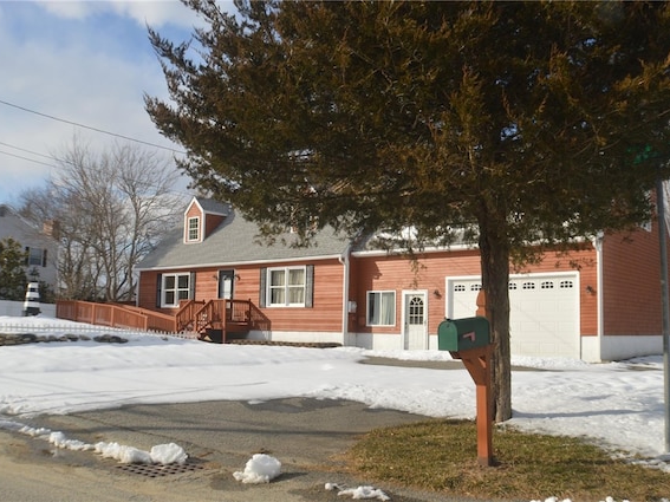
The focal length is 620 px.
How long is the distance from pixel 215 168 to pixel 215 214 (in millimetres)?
22370

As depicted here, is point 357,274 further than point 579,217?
Yes

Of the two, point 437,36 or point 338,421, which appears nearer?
point 437,36

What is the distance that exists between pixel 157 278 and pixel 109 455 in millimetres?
22907

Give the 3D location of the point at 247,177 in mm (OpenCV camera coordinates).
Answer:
(-1028, -862, 7325)

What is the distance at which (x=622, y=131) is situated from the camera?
557 cm

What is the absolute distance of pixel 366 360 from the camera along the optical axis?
17081 millimetres

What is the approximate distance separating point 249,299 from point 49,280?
73.9ft

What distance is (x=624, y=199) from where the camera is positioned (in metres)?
7.48

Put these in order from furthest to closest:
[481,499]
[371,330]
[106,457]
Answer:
[371,330]
[106,457]
[481,499]

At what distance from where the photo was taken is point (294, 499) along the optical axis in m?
5.21

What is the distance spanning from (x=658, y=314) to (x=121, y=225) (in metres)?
25.6

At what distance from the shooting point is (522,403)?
9.18 m

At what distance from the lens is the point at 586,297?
17126 mm

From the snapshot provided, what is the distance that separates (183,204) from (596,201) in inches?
1303

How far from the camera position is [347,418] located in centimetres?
883

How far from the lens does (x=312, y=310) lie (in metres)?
23.0

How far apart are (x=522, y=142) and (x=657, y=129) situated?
58.2 inches

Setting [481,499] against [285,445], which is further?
[285,445]

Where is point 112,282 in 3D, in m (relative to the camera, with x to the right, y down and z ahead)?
(-11.88, 1.71, 33.44)

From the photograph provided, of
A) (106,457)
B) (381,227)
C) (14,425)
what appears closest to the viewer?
(106,457)

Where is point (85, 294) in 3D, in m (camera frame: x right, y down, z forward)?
(-13.33, 2.34, 33.43)

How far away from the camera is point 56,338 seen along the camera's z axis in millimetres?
15550
